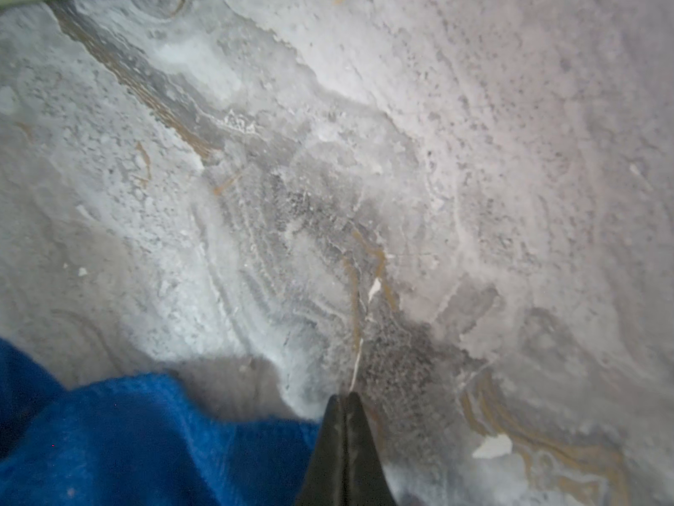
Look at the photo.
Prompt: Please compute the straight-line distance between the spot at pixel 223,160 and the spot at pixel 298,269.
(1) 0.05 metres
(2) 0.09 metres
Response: (1) 0.05 metres

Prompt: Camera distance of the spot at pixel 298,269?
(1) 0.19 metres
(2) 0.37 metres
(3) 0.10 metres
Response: (3) 0.10 metres

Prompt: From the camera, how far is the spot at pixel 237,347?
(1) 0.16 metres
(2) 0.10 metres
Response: (2) 0.10 metres

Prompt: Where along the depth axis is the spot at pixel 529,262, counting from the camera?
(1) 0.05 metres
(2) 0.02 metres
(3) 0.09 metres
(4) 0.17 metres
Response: (3) 0.09 metres

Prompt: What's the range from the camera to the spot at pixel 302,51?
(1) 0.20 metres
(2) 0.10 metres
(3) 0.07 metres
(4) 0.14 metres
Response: (2) 0.10 metres

